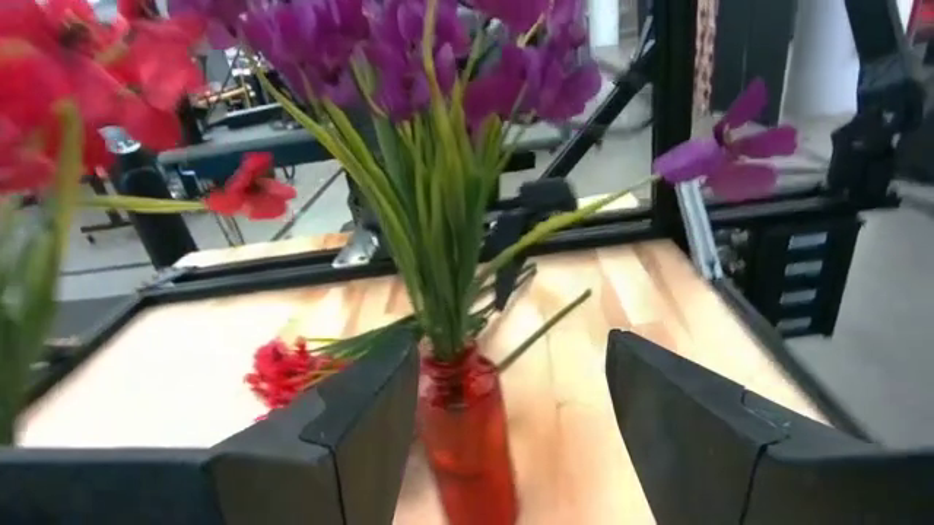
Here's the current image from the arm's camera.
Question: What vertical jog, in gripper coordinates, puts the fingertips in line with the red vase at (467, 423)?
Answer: The gripper should go 4.2 inches down.

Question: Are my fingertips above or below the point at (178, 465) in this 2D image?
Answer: The fingertips appear above the point at (178, 465) in the 2D image.

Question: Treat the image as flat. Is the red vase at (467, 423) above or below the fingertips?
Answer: The red vase at (467, 423) appears below the fingertips in the image.

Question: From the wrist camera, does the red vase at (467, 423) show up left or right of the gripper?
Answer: That's left.

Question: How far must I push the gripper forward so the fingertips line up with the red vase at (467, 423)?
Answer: 4.3 inches along the approach axis.

